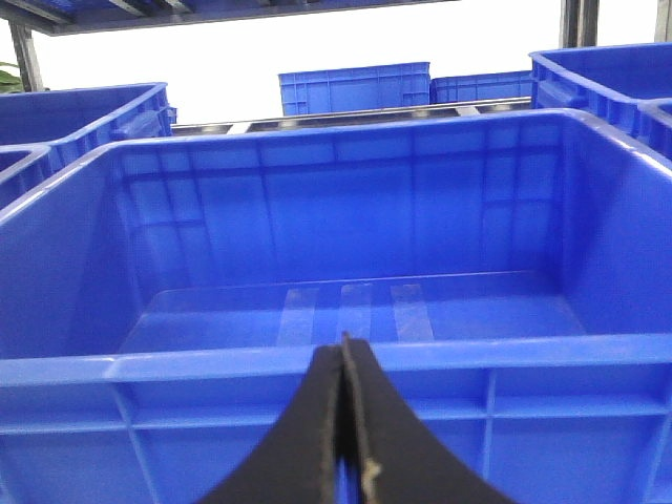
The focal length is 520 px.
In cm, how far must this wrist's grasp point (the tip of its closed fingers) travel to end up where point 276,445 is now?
4.3

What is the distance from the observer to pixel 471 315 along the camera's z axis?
474 millimetres

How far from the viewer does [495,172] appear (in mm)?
477

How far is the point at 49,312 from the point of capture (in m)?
0.368

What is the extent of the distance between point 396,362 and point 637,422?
0.096 m

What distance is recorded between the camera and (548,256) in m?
0.504

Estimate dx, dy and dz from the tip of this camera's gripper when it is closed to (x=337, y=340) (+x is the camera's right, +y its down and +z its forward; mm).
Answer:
(1, 57, 341)

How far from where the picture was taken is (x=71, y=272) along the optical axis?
15.68 inches

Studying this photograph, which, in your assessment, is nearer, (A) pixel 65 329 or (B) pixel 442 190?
(A) pixel 65 329

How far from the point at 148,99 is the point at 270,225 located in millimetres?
325

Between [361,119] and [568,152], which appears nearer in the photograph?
[568,152]

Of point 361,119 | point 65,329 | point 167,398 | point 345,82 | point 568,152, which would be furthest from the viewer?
point 345,82

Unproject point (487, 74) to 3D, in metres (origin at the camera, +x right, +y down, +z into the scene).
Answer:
(0.542, -0.581, 1.822)

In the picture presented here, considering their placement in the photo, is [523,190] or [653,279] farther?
[523,190]

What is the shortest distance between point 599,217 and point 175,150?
36.3 centimetres

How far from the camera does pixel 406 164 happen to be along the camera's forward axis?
1.555ft

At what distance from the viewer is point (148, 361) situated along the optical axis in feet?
0.638

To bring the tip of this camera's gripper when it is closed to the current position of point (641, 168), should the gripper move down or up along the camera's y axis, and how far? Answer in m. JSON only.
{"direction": "up", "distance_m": 0.079}

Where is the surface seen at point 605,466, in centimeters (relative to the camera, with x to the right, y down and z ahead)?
(11.0, 9.1, 21.0)

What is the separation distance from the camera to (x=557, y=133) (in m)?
0.457

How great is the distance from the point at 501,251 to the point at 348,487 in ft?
1.461

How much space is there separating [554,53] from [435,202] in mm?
421

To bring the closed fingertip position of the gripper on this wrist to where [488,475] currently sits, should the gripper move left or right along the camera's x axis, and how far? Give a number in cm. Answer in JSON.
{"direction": "right", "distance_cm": 6.0}

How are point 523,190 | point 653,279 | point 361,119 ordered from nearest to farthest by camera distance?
point 653,279 → point 523,190 → point 361,119

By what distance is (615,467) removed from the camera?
0.211 metres

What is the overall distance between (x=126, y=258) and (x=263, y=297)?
0.437ft

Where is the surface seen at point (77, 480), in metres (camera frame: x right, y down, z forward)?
(-0.108, 0.102, 0.221)
